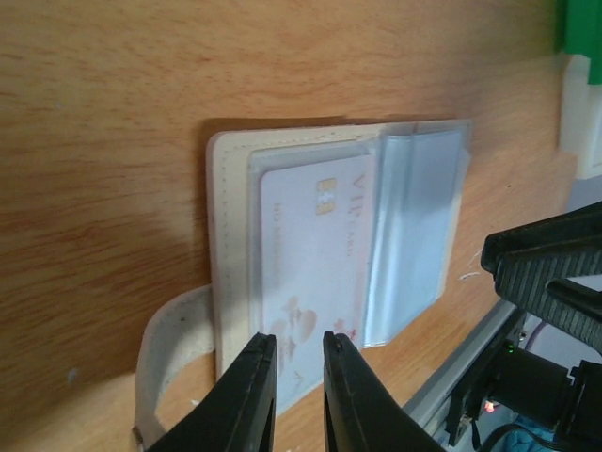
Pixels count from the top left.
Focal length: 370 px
The arm's lateral step to align the jaws with the card holder near (352, 261) is two centimetres right.
The white credit card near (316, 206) is located five centimetres from the end effector's fingertips.
